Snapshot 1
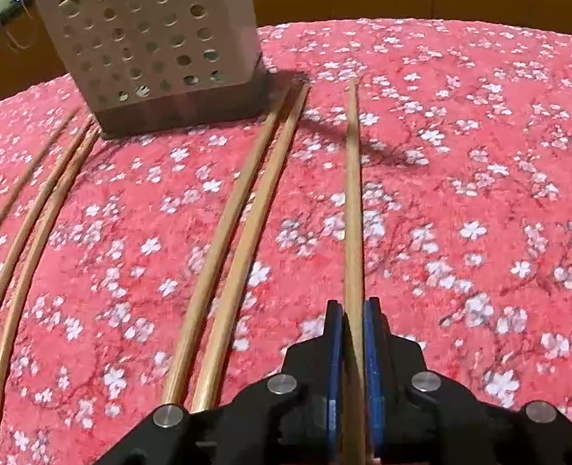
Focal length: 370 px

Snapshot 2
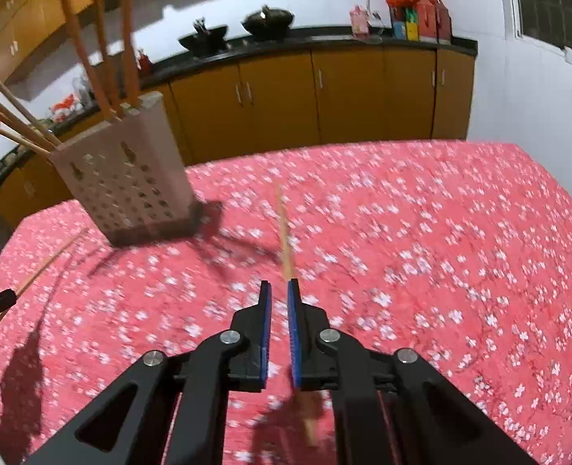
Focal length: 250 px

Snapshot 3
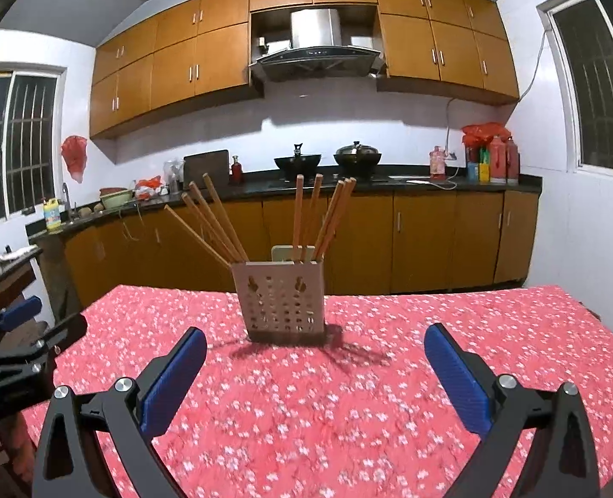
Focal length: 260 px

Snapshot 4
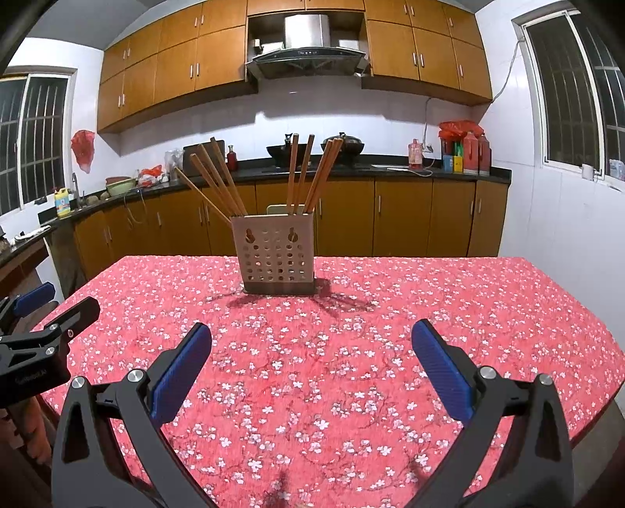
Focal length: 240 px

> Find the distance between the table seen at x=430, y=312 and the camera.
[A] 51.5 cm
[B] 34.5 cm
B
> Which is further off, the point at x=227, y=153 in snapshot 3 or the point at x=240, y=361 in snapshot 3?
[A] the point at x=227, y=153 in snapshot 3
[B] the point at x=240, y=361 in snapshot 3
A
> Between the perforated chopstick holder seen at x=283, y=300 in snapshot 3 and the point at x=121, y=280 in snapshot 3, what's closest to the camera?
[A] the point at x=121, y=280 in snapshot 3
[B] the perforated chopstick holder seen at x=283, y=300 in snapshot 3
B
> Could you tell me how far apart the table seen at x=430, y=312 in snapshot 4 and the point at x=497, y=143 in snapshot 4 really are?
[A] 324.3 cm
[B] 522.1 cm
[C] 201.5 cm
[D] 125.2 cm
C
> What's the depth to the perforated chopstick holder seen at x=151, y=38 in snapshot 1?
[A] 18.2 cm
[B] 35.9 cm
A
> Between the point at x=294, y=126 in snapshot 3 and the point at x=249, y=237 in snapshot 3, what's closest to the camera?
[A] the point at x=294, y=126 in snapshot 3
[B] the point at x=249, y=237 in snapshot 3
B
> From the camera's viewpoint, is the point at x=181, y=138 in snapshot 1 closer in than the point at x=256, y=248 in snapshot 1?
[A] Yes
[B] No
B
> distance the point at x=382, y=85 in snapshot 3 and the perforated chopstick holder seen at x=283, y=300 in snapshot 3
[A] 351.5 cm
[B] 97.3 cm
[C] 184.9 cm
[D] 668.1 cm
C
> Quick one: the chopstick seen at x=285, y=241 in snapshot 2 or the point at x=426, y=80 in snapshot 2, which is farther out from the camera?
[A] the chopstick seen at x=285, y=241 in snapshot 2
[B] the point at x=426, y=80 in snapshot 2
B
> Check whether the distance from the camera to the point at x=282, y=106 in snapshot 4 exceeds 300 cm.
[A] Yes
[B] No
B
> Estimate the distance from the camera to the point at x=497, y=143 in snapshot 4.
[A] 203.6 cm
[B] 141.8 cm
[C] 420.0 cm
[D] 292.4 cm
B
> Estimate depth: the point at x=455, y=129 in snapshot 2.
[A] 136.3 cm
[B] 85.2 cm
A
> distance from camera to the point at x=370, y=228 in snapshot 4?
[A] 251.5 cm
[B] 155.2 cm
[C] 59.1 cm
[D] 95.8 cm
B
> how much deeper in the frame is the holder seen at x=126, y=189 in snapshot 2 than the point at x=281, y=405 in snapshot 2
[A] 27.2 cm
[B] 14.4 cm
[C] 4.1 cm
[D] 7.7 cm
D
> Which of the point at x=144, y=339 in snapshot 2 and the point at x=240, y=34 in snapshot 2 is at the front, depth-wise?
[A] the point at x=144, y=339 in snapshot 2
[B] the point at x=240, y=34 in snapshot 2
A
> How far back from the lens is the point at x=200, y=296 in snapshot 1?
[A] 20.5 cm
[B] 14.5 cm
B
